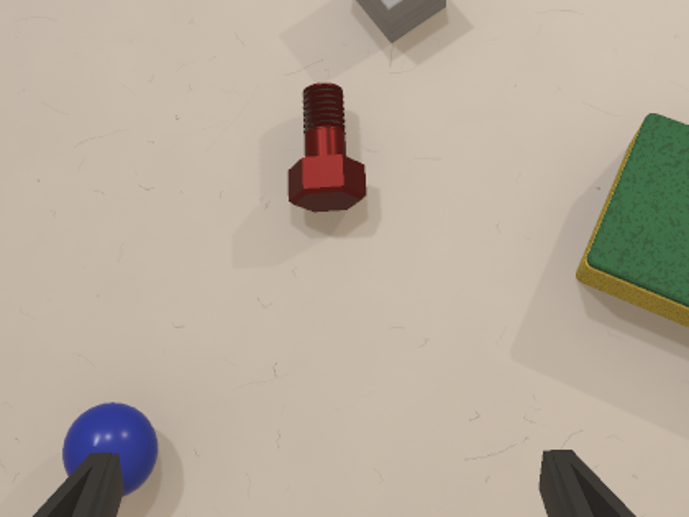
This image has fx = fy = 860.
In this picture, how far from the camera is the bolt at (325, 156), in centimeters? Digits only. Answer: 38.2
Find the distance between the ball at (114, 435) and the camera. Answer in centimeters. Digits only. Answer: 35.4
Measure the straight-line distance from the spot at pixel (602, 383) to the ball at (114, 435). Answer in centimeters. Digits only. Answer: 20.7
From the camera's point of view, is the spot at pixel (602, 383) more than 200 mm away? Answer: Yes
